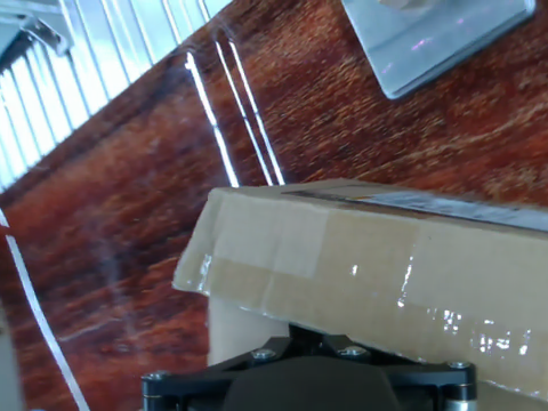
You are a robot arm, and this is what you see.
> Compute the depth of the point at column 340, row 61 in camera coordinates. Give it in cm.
38.6 centimeters
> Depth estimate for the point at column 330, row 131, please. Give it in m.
0.401 meters
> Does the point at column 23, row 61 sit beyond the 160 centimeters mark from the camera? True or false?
false
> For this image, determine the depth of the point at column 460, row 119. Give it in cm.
33.7 centimeters
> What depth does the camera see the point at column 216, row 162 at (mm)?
484 millimeters
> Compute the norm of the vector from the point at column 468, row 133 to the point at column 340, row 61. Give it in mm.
112 millimeters
